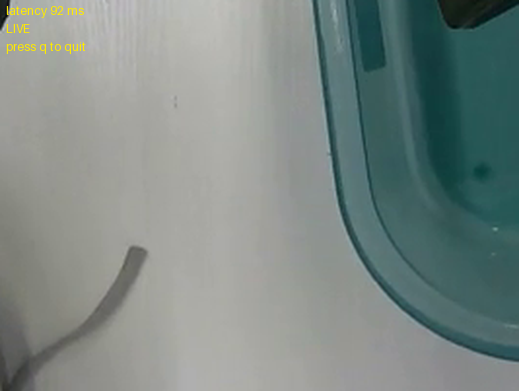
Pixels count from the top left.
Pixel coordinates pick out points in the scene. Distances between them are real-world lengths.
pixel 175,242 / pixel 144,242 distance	18 millimetres
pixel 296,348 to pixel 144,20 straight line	191 millimetres
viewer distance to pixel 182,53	396 millimetres
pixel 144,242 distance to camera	418 millimetres
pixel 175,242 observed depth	414 millimetres
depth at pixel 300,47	382 millimetres
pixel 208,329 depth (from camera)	418 millimetres
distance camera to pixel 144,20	397 millimetres
